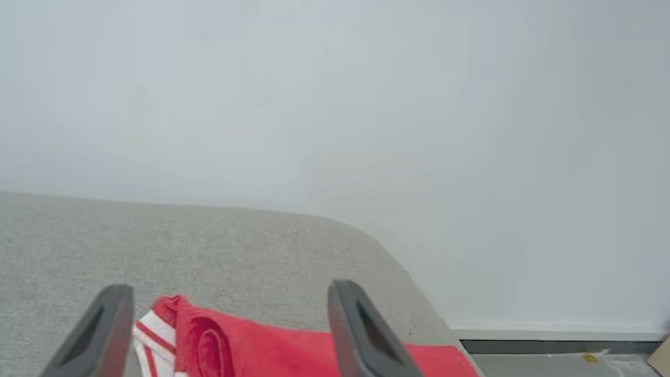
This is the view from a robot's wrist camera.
<question>camera to the spot at pixel (377, 342) distance pls
Measure in millimetres.</question>
<answer>roughly 93 mm</answer>
<question>Checking: how far is the spot at pixel (644, 197) from the spot at pixel (420, 335)? Measure in millimetres.</question>
<answer>roughly 569 mm</answer>
<question>Measure how far the spot at pixel (101, 342) and the spot at pixel (526, 252) are from each other. Measure in millimetres.</question>
<answer>roughly 757 mm</answer>
<question>Identify whichever of the spot at pixel (125, 129) and the spot at pixel (470, 124) lies farther from the camera.</question>
<answer>the spot at pixel (470, 124)</answer>
